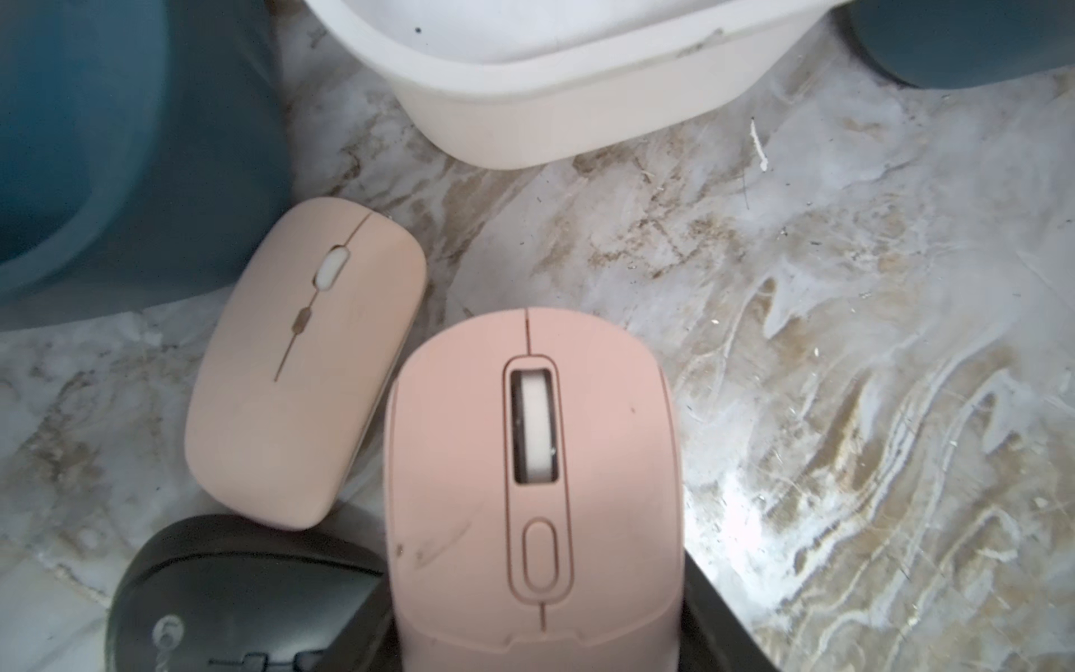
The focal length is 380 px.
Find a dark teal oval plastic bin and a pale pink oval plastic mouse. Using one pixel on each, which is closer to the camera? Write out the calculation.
Dark teal oval plastic bin: pixel (147, 171), depth ≈ 8.0 cm
Pale pink oval plastic mouse: pixel (535, 572), depth ≈ 6.0 cm
Compare the depths: 6.0 < 8.0
Closer: pale pink oval plastic mouse
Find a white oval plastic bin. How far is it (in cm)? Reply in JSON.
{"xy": [524, 82], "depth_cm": 7.6}
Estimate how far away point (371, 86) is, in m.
0.14
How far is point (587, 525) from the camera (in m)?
0.06
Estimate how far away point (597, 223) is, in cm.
14.1
